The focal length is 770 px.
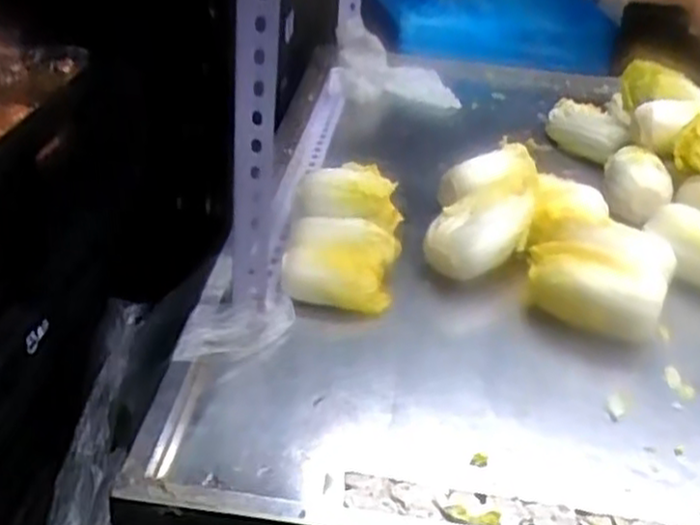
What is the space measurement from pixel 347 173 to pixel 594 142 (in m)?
0.46

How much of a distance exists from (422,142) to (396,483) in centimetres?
66.8

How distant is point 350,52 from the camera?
113.4 cm

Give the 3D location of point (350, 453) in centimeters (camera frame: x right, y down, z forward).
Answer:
(0.1, 14.9, 60.0)

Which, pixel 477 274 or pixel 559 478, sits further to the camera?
pixel 477 274

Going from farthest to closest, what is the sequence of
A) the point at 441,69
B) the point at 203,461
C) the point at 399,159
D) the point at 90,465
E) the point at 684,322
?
the point at 441,69 > the point at 399,159 > the point at 90,465 > the point at 684,322 > the point at 203,461

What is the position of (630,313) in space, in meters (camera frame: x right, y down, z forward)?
(0.277, 0.050, 0.763)

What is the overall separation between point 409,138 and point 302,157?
20.8cm

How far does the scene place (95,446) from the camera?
85.7 cm

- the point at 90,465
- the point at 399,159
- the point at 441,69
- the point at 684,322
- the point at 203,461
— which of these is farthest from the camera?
the point at 441,69

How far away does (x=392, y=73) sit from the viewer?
1.18 meters

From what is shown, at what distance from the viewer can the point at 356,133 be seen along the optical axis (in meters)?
1.07

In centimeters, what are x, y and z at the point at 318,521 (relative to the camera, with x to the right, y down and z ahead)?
(-2.2, 17.8, 52.7)

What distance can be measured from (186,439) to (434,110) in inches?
28.75

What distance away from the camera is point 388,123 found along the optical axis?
1.12 m

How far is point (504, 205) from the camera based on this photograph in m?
0.81

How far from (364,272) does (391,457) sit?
229mm

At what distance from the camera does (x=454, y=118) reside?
1168 millimetres

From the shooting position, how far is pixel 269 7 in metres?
0.62

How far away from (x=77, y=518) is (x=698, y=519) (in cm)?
61.4

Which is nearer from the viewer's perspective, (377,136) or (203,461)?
(203,461)

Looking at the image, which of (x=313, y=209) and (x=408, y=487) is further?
(x=313, y=209)

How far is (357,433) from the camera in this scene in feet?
2.04
